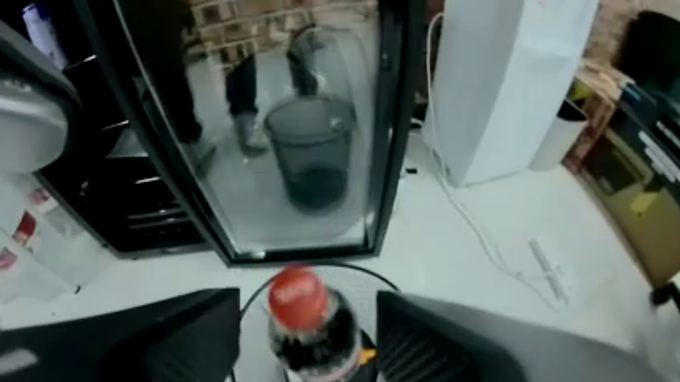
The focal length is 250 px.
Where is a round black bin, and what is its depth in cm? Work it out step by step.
Location: (310, 129)
Edges: (275, 154), (349, 154)
Size in pixels = 349 − 275 = 74 px
Real size ≈ 11.6 cm
Distance from the camera = focal length × real size / size in pixels = 250 × 11.6 / 74 = 39.2 cm
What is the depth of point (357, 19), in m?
0.261
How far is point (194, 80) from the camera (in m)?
0.296
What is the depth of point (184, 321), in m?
0.062
